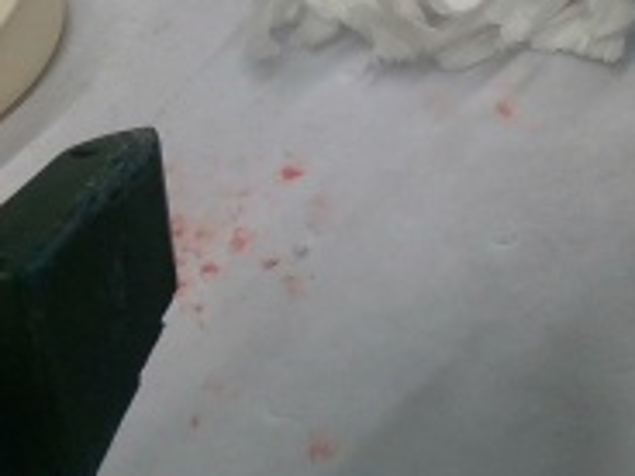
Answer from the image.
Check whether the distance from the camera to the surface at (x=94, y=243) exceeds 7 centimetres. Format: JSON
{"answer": true}
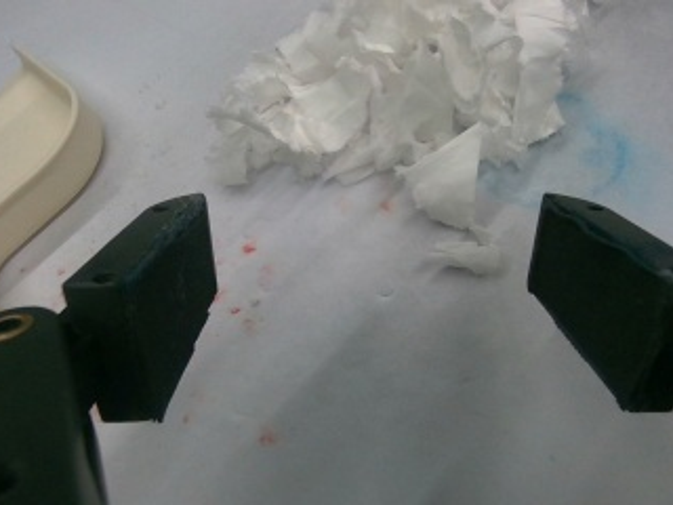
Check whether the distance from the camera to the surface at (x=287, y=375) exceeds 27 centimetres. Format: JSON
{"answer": false}
